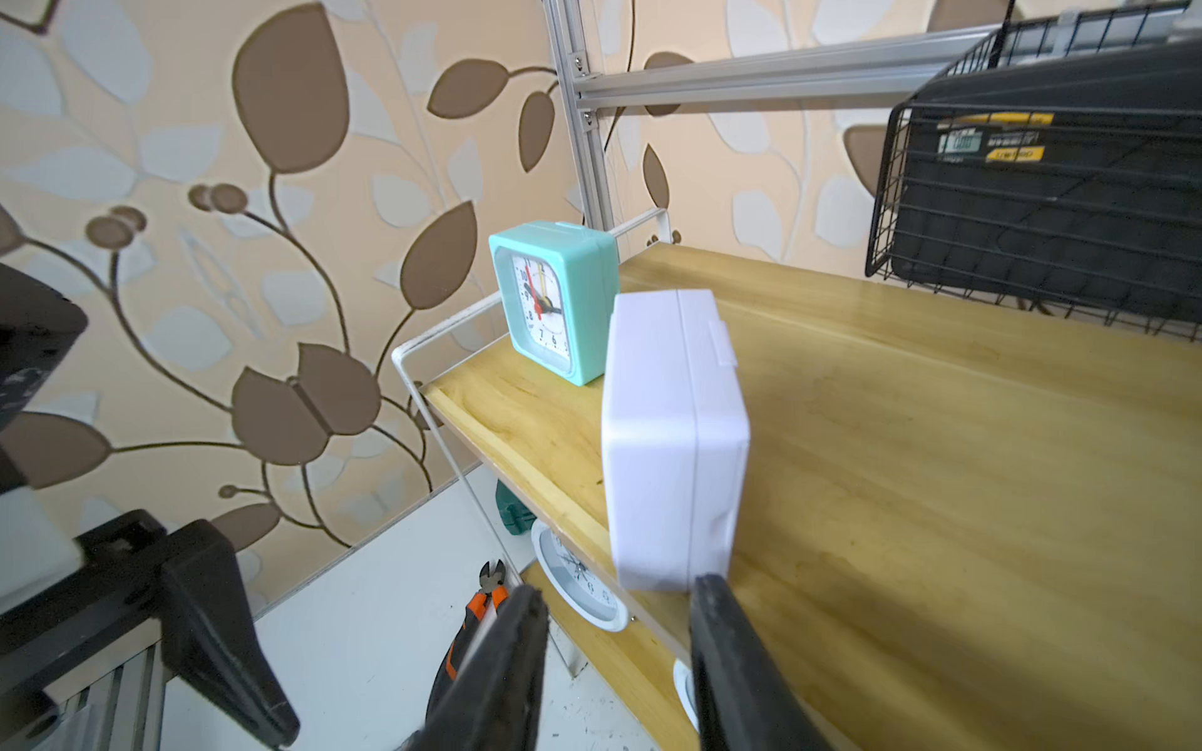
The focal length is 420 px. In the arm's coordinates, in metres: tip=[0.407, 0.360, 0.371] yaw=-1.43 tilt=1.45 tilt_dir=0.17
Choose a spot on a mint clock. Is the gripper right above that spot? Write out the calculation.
Mint clock: at (553, 304)
Spot straight below the gripper: (631, 662)
Error right in the image: about -0.024 m
Error up in the image: about 0.117 m
Image right, in the arm's axes = (cos(yaw), sin(yaw)) = (cos(-1.43), sin(-1.43)) = (0.140, -0.990)
Image up, in the arm's axes = (-sin(yaw), cos(yaw)) = (0.990, 0.140)
Move = error right * image right + error up * image up = -0.024 * (0.140, -0.990) + 0.117 * (0.990, 0.140) = (0.112, 0.040) m
Goal = tip + move = (0.407, 0.360) + (0.112, 0.040) = (0.519, 0.400) m
Length of the move = sqrt(0.112^2 + 0.040^2) = 0.119 m
Lined up (within 0.02 m)? 0.119 >= 0.02, so no
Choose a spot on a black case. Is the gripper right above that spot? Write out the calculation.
Black case: at (1039, 194)
Spot straight below the gripper: (631, 662)
Error right in the image: about 0.190 m
Error up in the image: about 0.141 m
Image right, in the arm's axes = (cos(yaw), sin(yaw)) = (cos(-1.43), sin(-1.43)) = (0.140, -0.990)
Image up, in the arm's axes = (-sin(yaw), cos(yaw)) = (0.990, 0.140)
Move = error right * image right + error up * image up = 0.190 * (0.140, -0.990) + 0.141 * (0.990, 0.140) = (0.166, -0.168) m
Goal = tip + move = (0.407, 0.360) + (0.166, -0.168) = (0.573, 0.192) m
Length of the move = sqrt(0.166^2 + (-0.168)^2) = 0.236 m
Lined up (within 0.02 m)? 0.236 >= 0.02, so no
